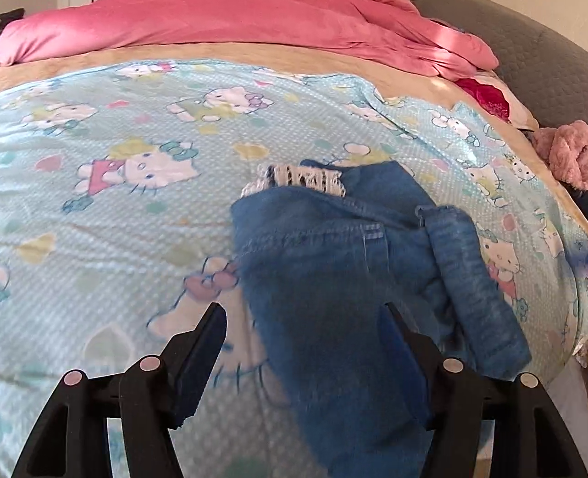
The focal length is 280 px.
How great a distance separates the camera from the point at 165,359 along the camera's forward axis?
0.076 m

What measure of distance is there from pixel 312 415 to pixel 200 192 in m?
0.180

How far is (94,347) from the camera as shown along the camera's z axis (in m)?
0.122

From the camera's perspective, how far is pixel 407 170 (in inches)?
12.10

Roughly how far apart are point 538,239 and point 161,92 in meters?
0.562

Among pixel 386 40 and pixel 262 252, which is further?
pixel 386 40

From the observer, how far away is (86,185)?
0.195 m

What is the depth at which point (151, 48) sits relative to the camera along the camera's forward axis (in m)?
0.441

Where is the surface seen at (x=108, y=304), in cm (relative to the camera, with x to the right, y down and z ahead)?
(-11.3, 3.9, 14.0)

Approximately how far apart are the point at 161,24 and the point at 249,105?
1.394 ft

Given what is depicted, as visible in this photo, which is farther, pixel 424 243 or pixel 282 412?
pixel 424 243

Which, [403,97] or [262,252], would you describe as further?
[403,97]

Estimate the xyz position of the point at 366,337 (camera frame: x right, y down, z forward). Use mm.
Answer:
(35, 47, 127)

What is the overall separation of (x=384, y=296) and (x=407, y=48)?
1.056 meters

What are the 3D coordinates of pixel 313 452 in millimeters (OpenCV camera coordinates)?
(10, 108, 113)

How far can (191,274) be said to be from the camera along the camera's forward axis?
0.556 feet

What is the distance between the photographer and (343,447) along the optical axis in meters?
0.100

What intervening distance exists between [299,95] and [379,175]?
19.7 cm

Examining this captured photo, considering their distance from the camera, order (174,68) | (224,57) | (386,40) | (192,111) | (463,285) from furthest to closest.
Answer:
(386,40) → (224,57) → (174,68) → (192,111) → (463,285)

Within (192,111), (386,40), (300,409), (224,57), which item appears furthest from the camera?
(386,40)

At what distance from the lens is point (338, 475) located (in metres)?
0.095

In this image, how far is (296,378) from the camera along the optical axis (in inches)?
4.81

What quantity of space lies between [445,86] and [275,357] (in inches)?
42.10
